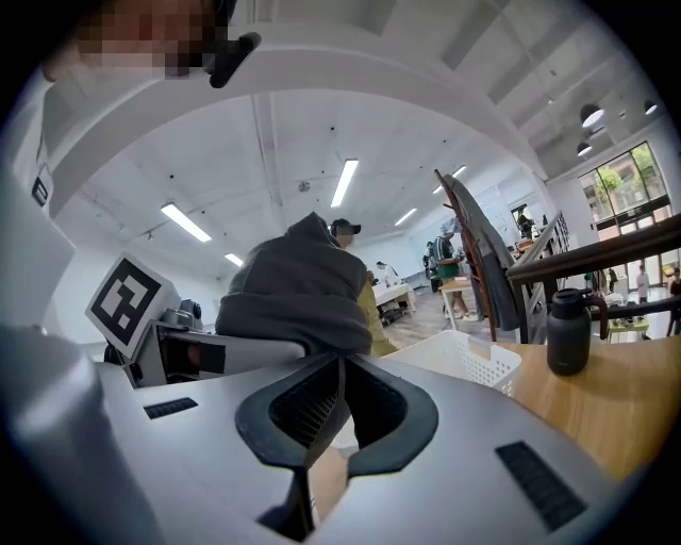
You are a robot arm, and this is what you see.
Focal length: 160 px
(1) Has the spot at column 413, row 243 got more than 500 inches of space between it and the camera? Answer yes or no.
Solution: No
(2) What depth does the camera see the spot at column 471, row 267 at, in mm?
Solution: 896 millimetres
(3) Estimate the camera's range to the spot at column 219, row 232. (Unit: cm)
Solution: 317.0 centimetres
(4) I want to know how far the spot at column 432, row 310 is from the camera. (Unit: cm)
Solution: 331.1 centimetres
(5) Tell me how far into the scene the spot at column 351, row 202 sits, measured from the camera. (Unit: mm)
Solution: 4514 millimetres
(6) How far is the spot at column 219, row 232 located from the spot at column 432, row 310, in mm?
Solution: 5230 millimetres
